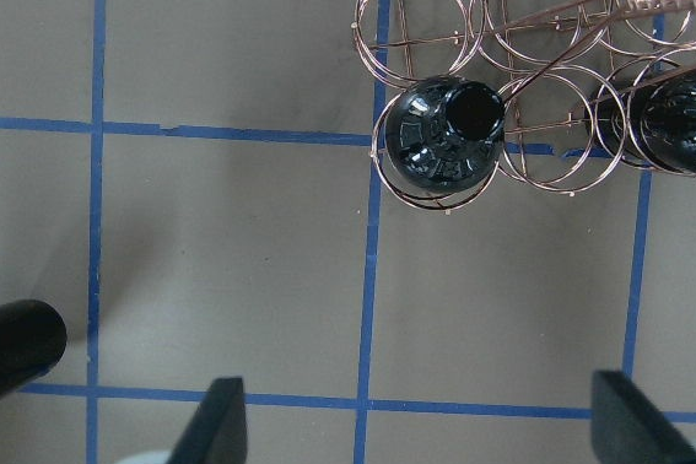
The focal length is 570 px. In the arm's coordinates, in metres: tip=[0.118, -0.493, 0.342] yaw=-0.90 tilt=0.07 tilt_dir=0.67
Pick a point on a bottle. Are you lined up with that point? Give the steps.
Bottle: at (444, 127)
Spot straight below the gripper: (387, 233)
Offset right in the picture ≈ 0.021 m
Offset up in the picture ≈ 0.078 m
Picture right, in the arm's axes = (cos(yaw), sin(yaw)) = (cos(-0.90), sin(-0.90)) = (0.622, -0.783)
Picture up, in the arm's axes = (-sin(yaw), cos(yaw)) = (0.783, 0.622)
Move = offset right × picture right + offset up × picture up = 0.021 × (0.622, -0.783) + 0.078 × (0.783, 0.622) = (0.074, 0.032) m
Target = tip + move = (0.118, -0.493) + (0.074, 0.032) = (0.192, -0.461) m
Length of the move = √(0.074² + 0.032²) = 0.081 m
Lined up (within 0.02 m)? 0.081 ≥ 0.02, so no
